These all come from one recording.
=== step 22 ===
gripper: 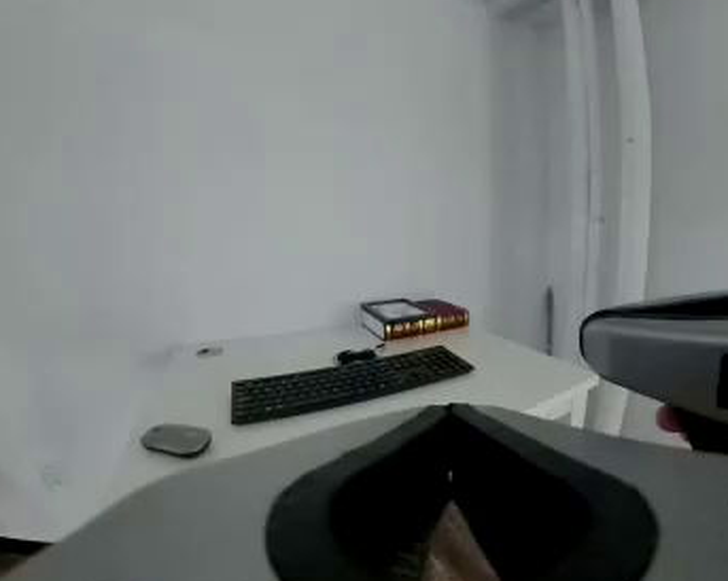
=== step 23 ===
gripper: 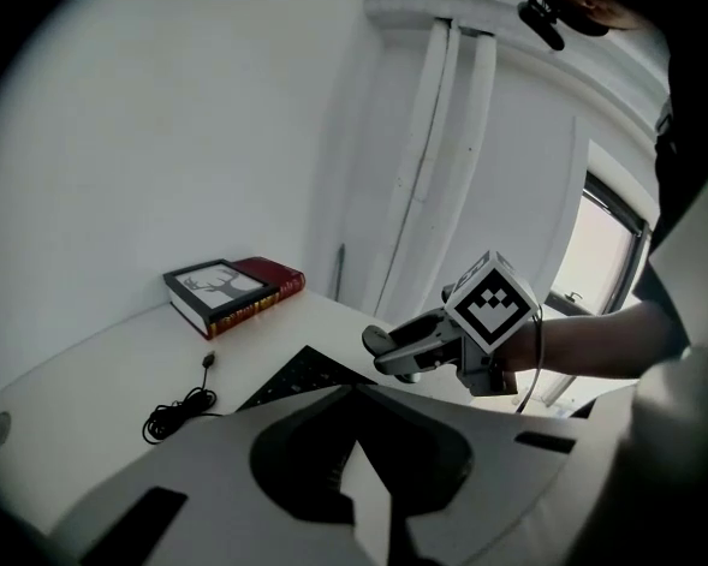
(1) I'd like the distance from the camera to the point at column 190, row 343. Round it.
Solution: Roughly 0.22 metres.
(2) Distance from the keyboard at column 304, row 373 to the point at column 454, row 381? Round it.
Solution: Approximately 0.27 metres.
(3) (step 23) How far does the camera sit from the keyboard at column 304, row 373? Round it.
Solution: Approximately 0.22 metres.
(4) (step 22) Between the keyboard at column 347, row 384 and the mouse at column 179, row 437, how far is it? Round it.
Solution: Around 0.28 metres.
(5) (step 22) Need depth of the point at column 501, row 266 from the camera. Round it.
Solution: Close to 1.12 metres.
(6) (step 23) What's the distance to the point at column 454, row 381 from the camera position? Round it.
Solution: Around 0.29 metres.
